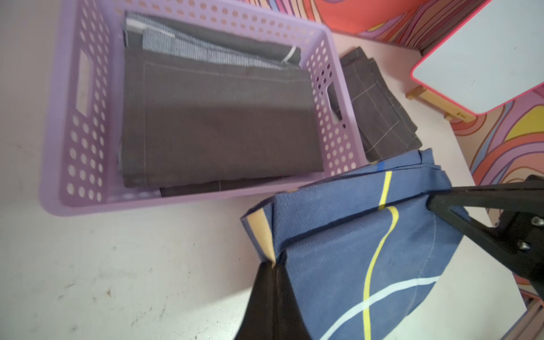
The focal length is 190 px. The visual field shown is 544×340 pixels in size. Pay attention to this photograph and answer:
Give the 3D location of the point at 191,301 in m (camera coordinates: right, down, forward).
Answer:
(-0.096, 0.149, 0.225)

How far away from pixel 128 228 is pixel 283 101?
271mm

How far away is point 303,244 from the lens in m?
0.101

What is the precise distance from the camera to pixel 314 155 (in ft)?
1.014

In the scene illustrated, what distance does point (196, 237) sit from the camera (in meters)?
0.244

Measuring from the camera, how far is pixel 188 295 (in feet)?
0.741

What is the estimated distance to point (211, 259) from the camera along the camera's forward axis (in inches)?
9.62

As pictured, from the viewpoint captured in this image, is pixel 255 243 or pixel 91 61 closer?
pixel 255 243

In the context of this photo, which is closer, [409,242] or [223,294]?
[409,242]

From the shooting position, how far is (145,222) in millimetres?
229

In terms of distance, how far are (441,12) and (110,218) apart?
85.9cm

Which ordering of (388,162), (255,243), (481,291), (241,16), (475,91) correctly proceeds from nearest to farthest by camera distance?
(255,243)
(388,162)
(241,16)
(481,291)
(475,91)

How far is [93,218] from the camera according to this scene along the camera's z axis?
0.213 metres

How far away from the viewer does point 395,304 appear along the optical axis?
0.189m

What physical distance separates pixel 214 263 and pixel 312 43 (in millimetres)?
370

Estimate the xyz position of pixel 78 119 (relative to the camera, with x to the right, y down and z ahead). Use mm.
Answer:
(-179, -41, 175)

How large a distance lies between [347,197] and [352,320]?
4.23 inches

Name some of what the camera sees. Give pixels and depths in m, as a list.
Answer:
- dark grey folded cloth [220,123]: 0.256 m
- dark check cloth [379,118]: 0.421 m
